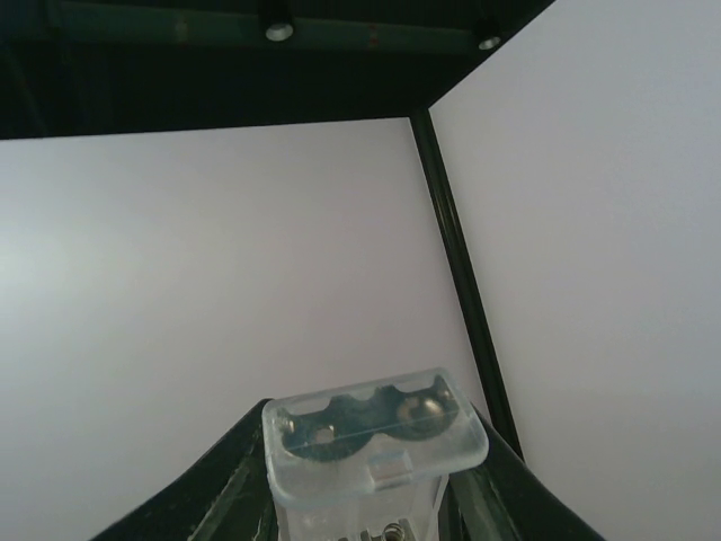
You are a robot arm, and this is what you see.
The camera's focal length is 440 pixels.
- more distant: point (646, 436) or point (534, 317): Point (534, 317).
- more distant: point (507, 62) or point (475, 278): Point (475, 278).
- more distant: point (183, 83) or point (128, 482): Point (183, 83).
